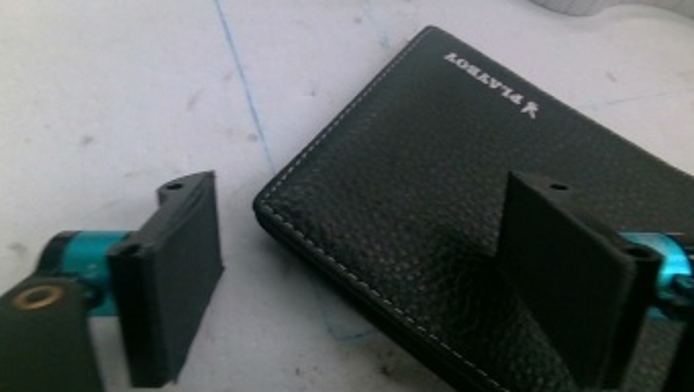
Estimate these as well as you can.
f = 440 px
The range from the camera to the spot at x=456, y=384 is 4 in.
Looking through the camera, the white foam mat at pixel x=41, y=76 is about 5 in away.
The range from the camera to the grained black leather wallet at pixel x=460, y=186 is 4 in.
The camera sees the spot at x=686, y=82 at a depth of 8 in.
Between the spot at x=452, y=201 and the spot at x=441, y=47, the one closer to the camera is the spot at x=452, y=201.
